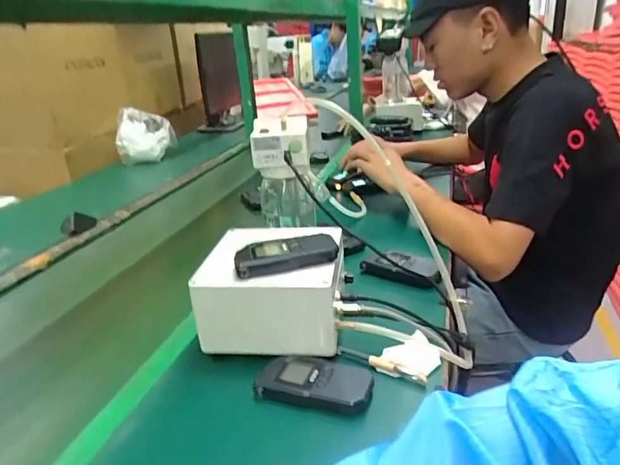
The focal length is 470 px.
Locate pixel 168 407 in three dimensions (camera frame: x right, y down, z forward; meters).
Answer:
(-0.142, 0.176, 0.471)

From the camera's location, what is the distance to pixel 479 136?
119.2 centimetres

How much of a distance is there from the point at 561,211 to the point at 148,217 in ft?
2.674

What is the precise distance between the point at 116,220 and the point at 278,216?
46.8 centimetres

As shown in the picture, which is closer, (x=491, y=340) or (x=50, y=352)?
(x=50, y=352)

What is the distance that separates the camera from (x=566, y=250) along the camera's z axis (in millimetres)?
819

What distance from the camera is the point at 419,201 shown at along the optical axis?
2.598 feet

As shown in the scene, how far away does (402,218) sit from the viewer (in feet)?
3.160

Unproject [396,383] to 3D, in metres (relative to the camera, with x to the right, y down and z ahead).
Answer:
(0.091, 0.159, 0.496)

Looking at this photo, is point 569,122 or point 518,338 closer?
point 569,122

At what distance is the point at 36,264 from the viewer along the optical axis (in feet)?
2.724

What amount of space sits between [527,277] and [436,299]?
11.37 inches

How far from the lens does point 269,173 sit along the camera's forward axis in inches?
26.87

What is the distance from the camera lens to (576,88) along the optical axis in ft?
2.658

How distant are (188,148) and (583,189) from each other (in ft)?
4.357

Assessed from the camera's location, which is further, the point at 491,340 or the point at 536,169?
the point at 491,340

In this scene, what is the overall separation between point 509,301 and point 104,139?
1342mm

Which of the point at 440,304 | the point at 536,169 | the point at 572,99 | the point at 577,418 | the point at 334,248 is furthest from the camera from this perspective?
the point at 572,99

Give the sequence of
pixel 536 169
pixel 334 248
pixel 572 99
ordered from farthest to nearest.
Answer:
pixel 572 99
pixel 536 169
pixel 334 248

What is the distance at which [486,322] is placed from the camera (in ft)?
2.963

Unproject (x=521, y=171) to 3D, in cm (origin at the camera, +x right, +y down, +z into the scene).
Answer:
(31.8, -9.2, 70.6)

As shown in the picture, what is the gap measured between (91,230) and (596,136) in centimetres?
92.4

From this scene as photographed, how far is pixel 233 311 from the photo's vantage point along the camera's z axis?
0.515 metres
